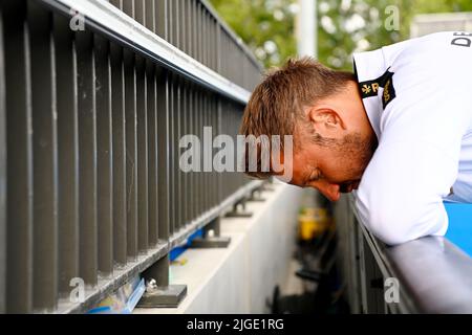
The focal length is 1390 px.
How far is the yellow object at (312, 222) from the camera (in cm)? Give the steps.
Endpoints: (309, 207), (309, 240)
Actual size ≈ 19.4 cm
Apparent size = 240 − 207 = 33 px
Distance = focal length × actual size ÷ apparent size = 1390 × 19.4 ÷ 33 = 817.2 cm
